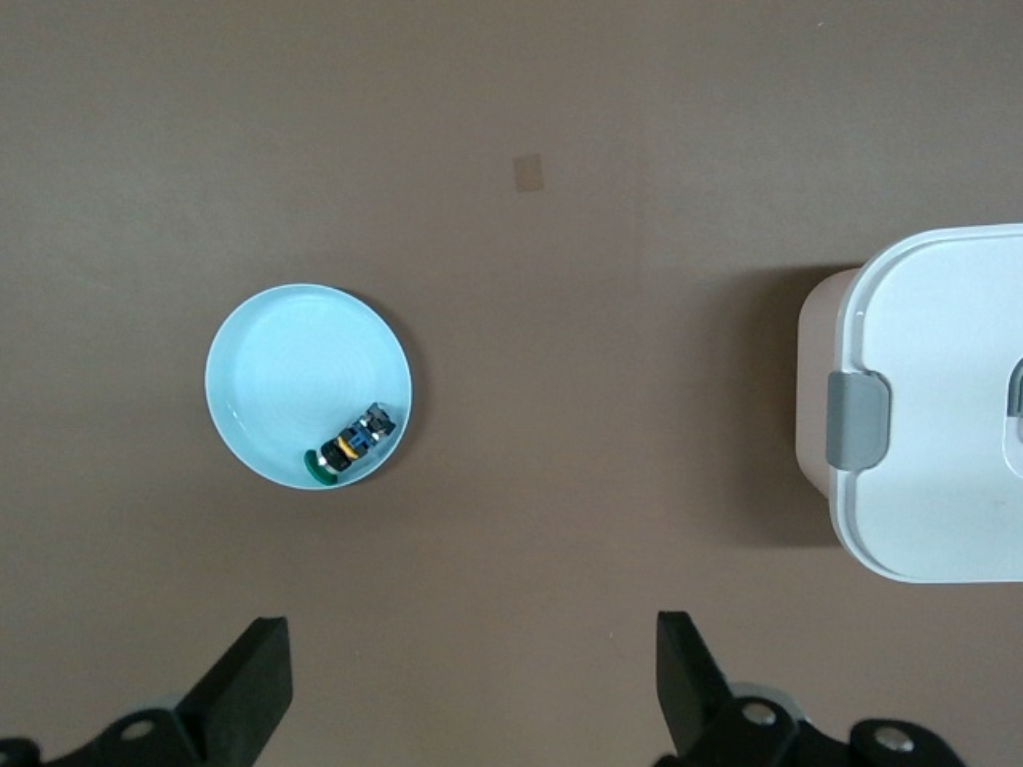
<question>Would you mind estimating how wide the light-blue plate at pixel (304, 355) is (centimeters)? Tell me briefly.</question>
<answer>Edge to edge, the light-blue plate at pixel (304, 355) spans 18.7 cm.</answer>
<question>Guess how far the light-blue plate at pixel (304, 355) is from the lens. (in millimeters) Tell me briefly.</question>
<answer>The range from the camera to the light-blue plate at pixel (304, 355) is 556 mm.</answer>
